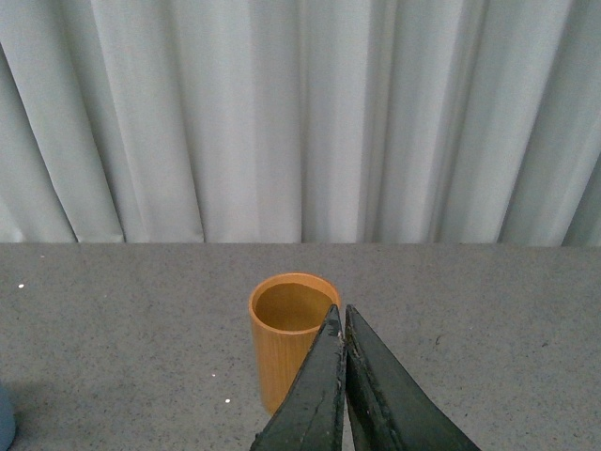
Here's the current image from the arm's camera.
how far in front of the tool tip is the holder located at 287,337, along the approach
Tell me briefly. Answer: Roughly 0.146 metres ahead of the tips.
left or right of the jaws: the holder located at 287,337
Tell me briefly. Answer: My answer: left.
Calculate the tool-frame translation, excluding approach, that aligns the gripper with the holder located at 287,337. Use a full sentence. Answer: It's 0.019 metres left and 0.162 metres down in the gripper's frame.
